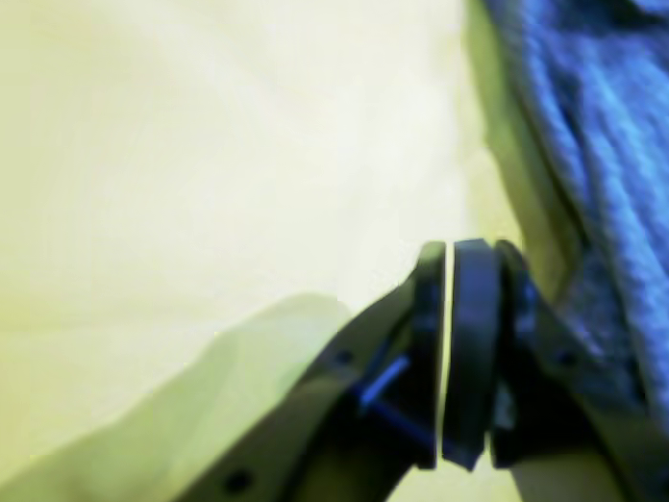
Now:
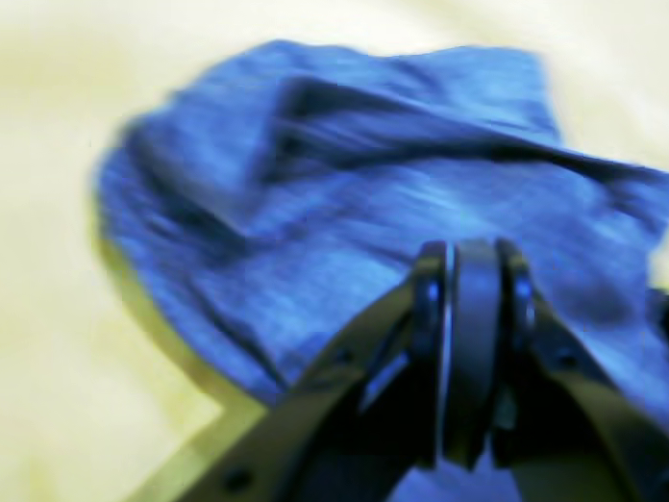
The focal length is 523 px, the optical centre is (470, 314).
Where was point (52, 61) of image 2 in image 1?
out of view
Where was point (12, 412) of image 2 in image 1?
[362, 91]
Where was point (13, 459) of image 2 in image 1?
[349, 131]
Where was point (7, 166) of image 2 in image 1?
out of view
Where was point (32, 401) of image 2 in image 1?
[377, 91]
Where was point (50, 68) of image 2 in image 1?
out of view
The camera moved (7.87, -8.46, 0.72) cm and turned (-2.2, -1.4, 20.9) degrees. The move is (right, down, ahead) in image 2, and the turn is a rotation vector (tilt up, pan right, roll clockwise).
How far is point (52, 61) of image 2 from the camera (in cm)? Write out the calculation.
In image 1: out of view, so can't triangulate
Depth by eye ≈ 16.4 cm
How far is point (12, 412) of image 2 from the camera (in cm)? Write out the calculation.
In image 1: (362, 91)
Lens distortion: small
Without the rotation = (362, 91) rotated by (2.2, 1.4, -20.9) degrees = (297, 121)
Parallax in y = 121 − 412 = -291 px
Pixels from centre = 121 − 314 = -193 px
Depth = (focal length × move down − pixels from centre × move ahead) ÷ parallax = (523 × (-8.46) − (-193) × 0.72) ÷ (-291) = (-4424.58 − (-138.96)) ÷ (-291) = -4285.62 ÷ (-291) = 14.7 cm
